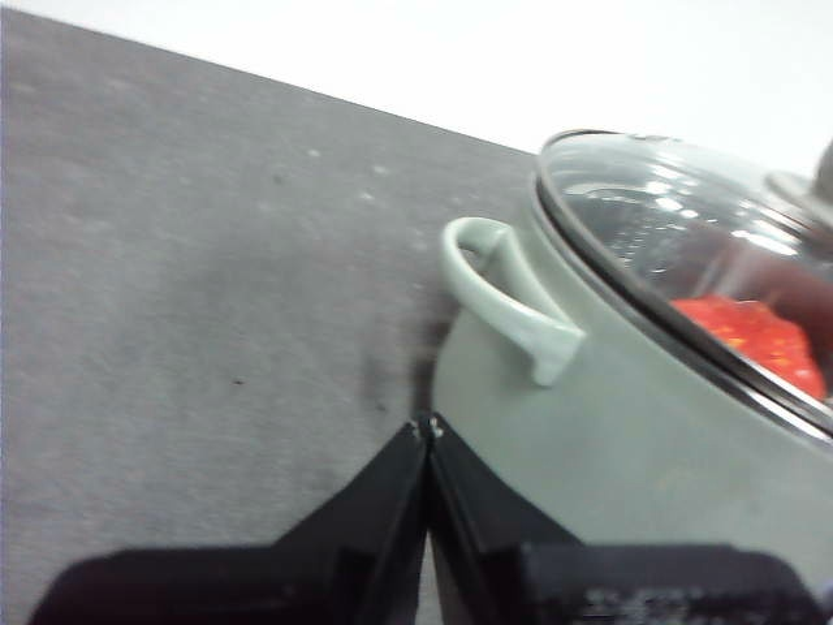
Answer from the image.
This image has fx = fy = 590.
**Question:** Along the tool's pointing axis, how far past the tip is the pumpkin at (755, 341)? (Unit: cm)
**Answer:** 11.1 centimeters.

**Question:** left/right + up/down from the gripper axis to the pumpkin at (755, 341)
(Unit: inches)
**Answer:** 5.4 inches right; 1.0 inches down.

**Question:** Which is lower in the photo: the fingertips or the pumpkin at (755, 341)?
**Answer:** The fingertips.

